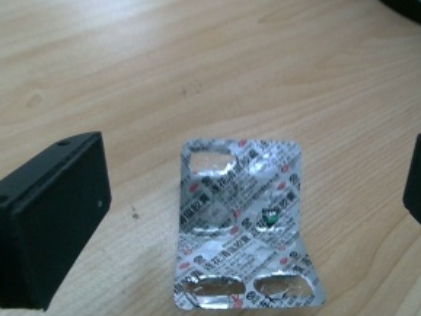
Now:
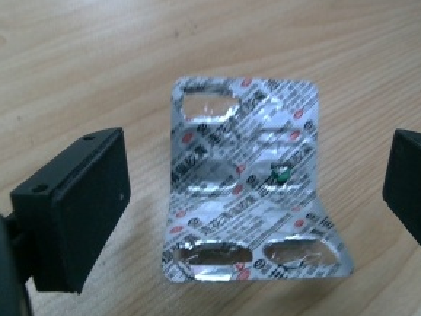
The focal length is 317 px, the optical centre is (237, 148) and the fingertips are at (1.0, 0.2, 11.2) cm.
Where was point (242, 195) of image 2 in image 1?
[238, 235]
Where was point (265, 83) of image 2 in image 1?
[258, 144]
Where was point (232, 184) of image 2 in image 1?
[229, 225]
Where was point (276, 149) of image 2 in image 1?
[266, 197]
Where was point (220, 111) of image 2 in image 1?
[220, 166]
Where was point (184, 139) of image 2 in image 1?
[191, 188]
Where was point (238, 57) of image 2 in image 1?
[236, 113]
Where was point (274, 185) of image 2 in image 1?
[264, 227]
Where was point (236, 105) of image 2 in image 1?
[234, 161]
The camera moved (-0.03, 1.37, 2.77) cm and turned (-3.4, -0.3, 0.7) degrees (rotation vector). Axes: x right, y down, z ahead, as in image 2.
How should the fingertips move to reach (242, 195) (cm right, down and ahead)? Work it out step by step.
In image 1: (238, 235)
Lens distortion: small
With the camera's turn undone = (238, 235) rotated by (3.4, 0.3, -0.7) degrees = (241, 215)
Disparity in y = 215 - 195 = 20 px
Pixels from centre = 215 - 148 = 67 px
Depth = (focal length * move down - pixels from centre * move ahead) / disparity = (317 * 1.37 - 67 * 2.77) / 20 = (434.29 - 185.59) / 20 = 248.7 / 20 = 12.4 cm
Right of the camera = (x - centre x) * depth / focal length = (242 - 237) * 12.4 / 317 = 0.2 cm
Down from the camera = (y - centre y) * depth / focal length = (195 - 148) * 12.4 / 317 = 1.8 cm
Offset = (right, down, depth) - fingertips = (0.2, 1.8, 12.4) - (1.0, 0.2, 11.2) = (-0.8, 1.6, 1.2) cm
Between the fingers? no
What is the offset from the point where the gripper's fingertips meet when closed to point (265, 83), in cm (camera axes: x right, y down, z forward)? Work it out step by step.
In image 1: (258, 144)
Lens distortion: small
With the camera's turn undone = (258, 144) rotated by (3.4, 0.3, -0.7) degrees = (260, 125)
Disparity in y = 125 - 83 = 42 px
Pixels from centre = 125 - 148 = -23 px
Depth = (focal length * move down - pixels from centre * move ahead) / disparity = (317 * 1.37 - (-23) * 2.77) / 42 = (434.29 - (-63.71)) / 42 = 498 / 42 = 11.9 cm
Right of the camera = (x - centre x) * depth / focal length = (265 - 237) * 11.9 / 317 = 1.1 cm
Down from the camera = (y - centre y) * depth / focal length = (83 - 148) * 11.9 / 317 = -2.4 cm
Offset = (right, down, depth) - fingertips = (1.1, -2.4, 11.9) - (1.0, 0.2, 11.2) = (0.1, -2.6, 0.7) cm
Between the fingers? no
